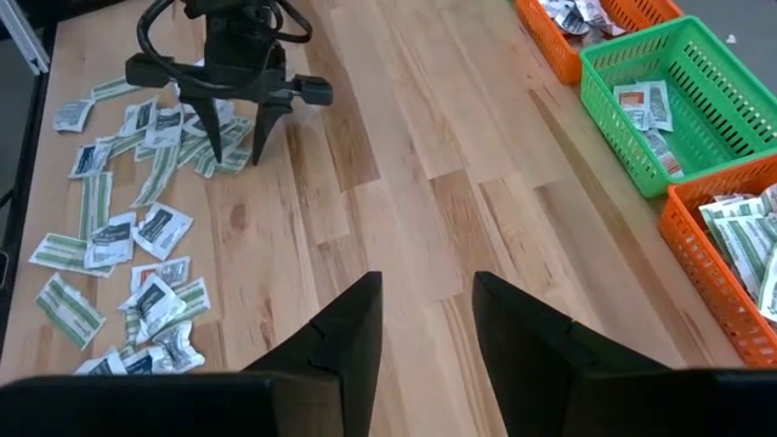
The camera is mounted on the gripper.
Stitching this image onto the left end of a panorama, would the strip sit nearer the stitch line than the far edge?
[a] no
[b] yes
a
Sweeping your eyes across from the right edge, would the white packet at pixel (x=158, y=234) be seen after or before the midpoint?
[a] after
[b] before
a
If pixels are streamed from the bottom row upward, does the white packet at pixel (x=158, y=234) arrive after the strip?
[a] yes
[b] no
a
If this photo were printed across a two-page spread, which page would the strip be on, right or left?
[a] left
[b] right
a
